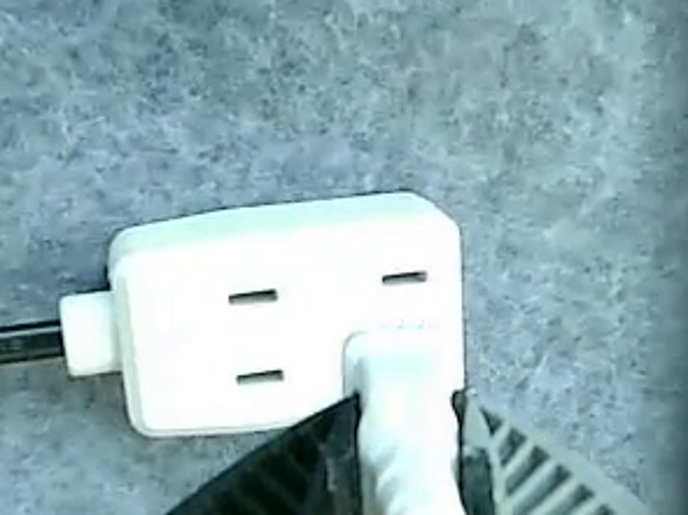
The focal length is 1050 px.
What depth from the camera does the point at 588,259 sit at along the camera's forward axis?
187 millimetres

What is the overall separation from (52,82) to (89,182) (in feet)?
0.05

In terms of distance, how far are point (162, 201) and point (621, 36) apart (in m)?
0.08

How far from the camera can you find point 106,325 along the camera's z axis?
15.4 cm

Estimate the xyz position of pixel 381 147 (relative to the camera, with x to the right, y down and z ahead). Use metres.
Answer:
(0.006, -0.018, 0.173)

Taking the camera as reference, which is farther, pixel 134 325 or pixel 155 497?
pixel 155 497

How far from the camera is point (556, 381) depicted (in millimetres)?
191

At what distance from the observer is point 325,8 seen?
6.50 inches

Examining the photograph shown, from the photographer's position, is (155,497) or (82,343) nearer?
(82,343)

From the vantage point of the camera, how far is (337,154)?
17.1cm

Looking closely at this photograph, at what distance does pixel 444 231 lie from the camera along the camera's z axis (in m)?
0.16

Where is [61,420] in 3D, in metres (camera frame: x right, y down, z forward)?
(-0.044, 0.026, 0.170)

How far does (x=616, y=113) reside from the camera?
181 mm

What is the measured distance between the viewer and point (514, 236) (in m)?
0.18

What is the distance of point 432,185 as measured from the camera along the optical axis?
0.18 meters

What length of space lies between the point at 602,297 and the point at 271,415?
0.226 feet

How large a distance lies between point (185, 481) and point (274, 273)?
46 millimetres

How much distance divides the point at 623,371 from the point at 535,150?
0.155ft

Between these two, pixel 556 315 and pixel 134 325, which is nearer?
pixel 134 325

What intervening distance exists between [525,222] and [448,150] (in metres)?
0.02

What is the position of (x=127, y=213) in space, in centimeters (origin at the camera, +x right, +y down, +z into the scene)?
(-3.3, -0.7, 16.5)
